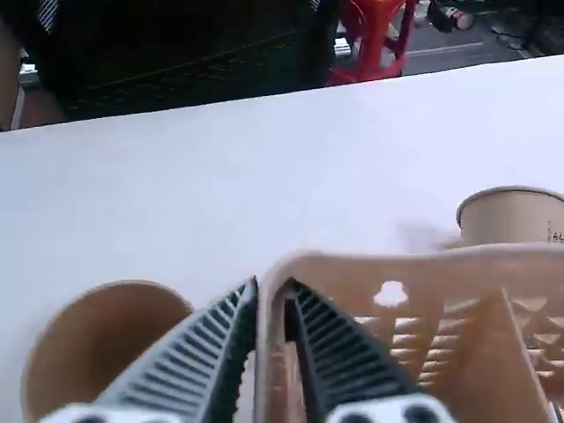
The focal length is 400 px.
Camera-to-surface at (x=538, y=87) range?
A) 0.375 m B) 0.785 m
A
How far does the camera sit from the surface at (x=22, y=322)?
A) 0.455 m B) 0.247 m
B
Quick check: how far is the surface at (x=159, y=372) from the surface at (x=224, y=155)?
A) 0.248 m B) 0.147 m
A
